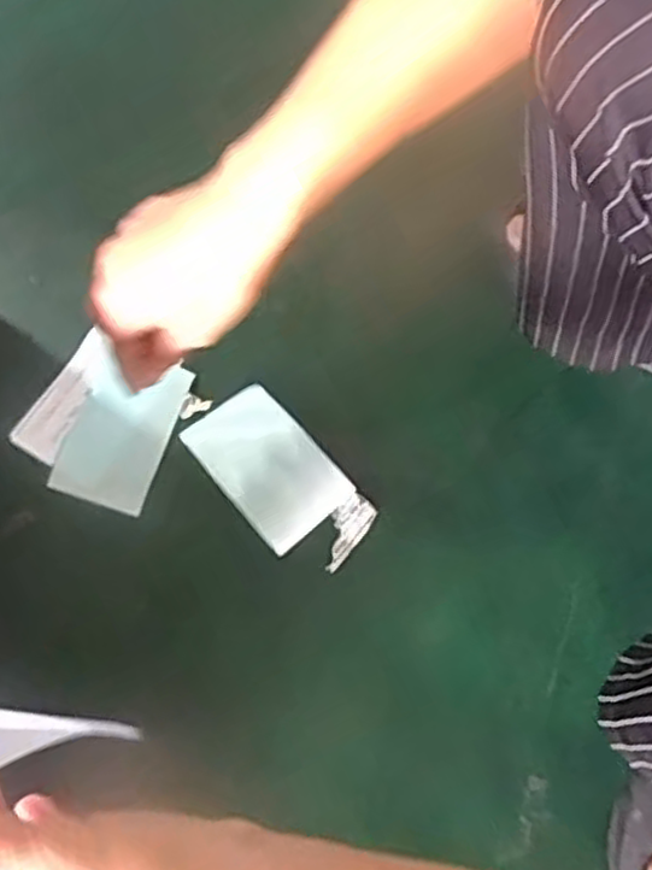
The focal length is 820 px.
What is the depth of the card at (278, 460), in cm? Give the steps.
Edge pixels: (215, 407), (317, 527)
Real span: about 10.0 cm
Span in the image = sqrt((317 - 215)^2 + (527 - 407)^2) = 157 px
Distance from the camera = focal length * real span / span in the image = 820 * 10.0 / 157 = 52.2 cm
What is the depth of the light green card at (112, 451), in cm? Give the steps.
Edge pixels: (178, 366), (118, 512)
Real span: about 10.3 cm
Span in the image = sqrt((178 - 118)^2 + (512 - 366)^2) = 158 px
Distance from the camera = focal length * real span / span in the image = 820 * 10.3 / 158 = 53.5 cm
